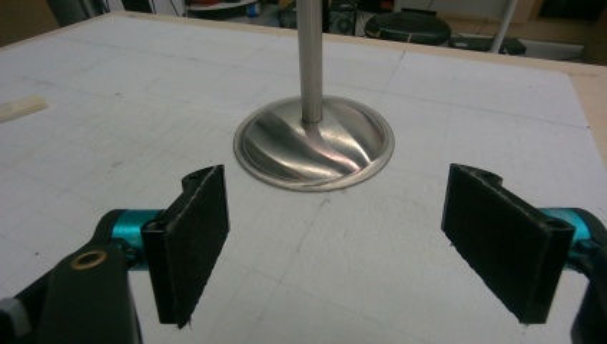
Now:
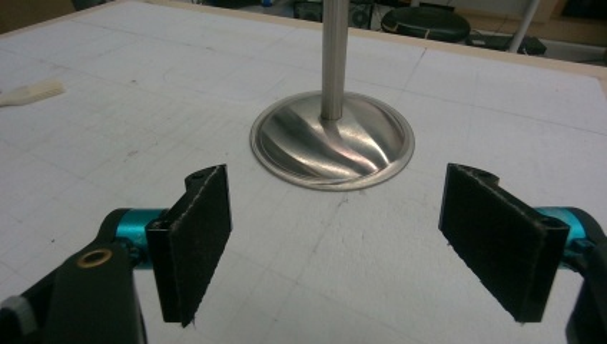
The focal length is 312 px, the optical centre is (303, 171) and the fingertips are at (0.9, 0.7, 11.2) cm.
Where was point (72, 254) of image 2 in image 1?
[66, 256]
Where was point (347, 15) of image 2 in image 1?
[320, 20]
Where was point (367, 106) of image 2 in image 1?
[348, 109]
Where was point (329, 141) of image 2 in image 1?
[312, 143]
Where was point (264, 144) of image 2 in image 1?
[247, 149]
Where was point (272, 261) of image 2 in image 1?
[256, 261]
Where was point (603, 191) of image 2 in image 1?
[575, 180]
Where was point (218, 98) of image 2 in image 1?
[202, 107]
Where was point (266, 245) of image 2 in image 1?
[251, 247]
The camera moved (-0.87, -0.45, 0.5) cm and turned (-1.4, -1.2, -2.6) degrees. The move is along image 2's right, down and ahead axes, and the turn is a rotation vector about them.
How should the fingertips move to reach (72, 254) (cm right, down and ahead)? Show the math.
In image 1: (66, 256)
Lens distortion: too large to triangulate
Depth by eye ≈ 19.7 cm
Right of the camera = (x − centre x) × depth / focal length = (72 − 303) × 19.7 / 312 = -14.6 cm
Down from the camera = (y − centre y) × depth / focal length = (254 − 171) × 19.7 / 312 = 5.2 cm
Offset = (right, down, depth) − fingertips = (-14.6, 5.2, 19.7) − (0.9, 0.7, 11.2) = (-15.5, 4.5, 8.5) cm
Would closing now pinch that exact spot? no
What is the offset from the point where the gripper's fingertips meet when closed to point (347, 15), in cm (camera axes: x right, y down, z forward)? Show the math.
In image 1: (320, 20)
Lens distortion: small
Corrected for the turn = (320, 20) rotated by (1.4, 1.2, 2.6) degrees = (334, 11)
Parallax in x = 334 − 347 = -13 px
Pixels from centre = 334 − 303 = 31 px
Depth = (focal length × move right − pixels from centre × move ahead) / parallax = (312 × (-0.87) − 31 × 0.5) / (-13) = (-271.44 − 15.5) / (-13) = -286.94 / (-13) = 22.1 cm
Right of the camera = (x − centre x) × depth / focal length = (347 − 303) × 22.1 / 312 = 3.1 cm
Down from the camera = (y − centre y) × depth / focal length = (15 − 171) × 22.1 / 312 = -11.1 cm
Offset = (right, down, depth) − fingertips = (3.1, -11.1, 22.1) − (0.9, 0.7, 11.2) = (2.2, -11.8, 10.9) cm
Would closing now pinch that exact spot? no
